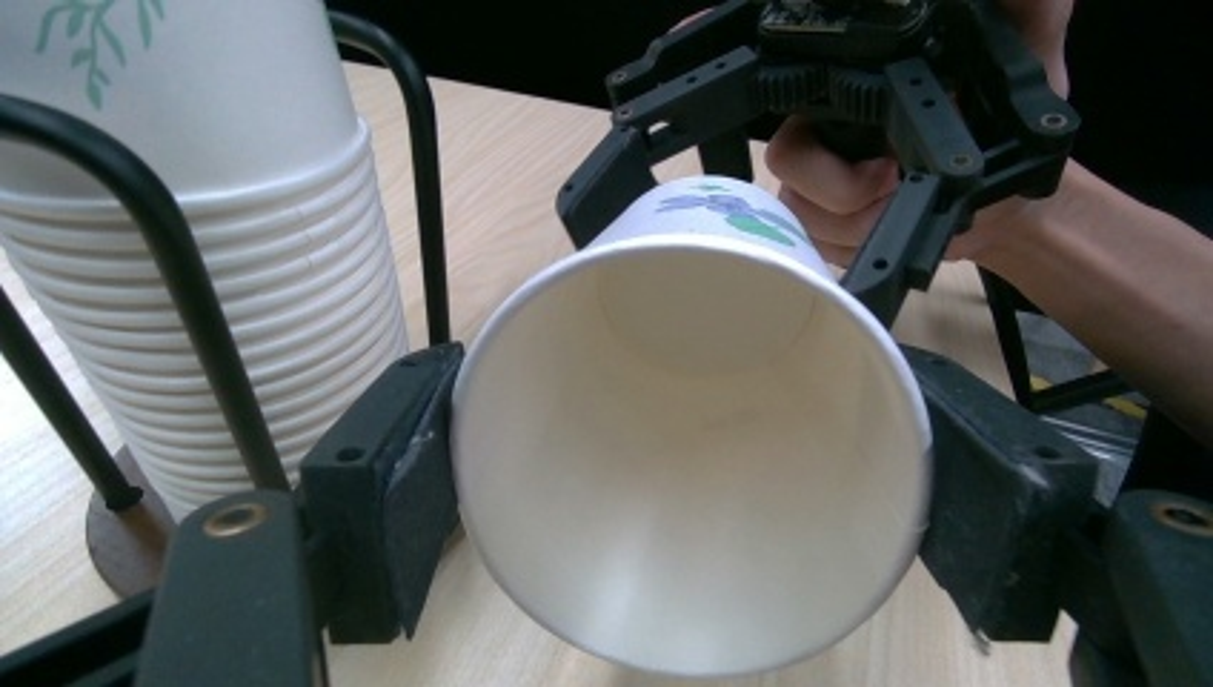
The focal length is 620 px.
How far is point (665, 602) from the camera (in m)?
0.093
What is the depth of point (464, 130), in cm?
46.7
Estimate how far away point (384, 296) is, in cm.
15.4
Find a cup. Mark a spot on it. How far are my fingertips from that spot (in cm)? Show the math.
Where the fingertips would meet: pixel (660, 385), depth ≈ 11.4 cm
Cup: pixel (688, 473), depth ≈ 11.8 cm
Forward = object depth - fingertip depth = 11.8 - 11.4 = 0.4 cm
Right of the fingertips ≈ 0.6 cm
Down from the fingertips ≈ 1.7 cm
Total distance = √(forward² + right² + down²) = √(0.4² + 0.6² + 1.7²) = 1.8 cm
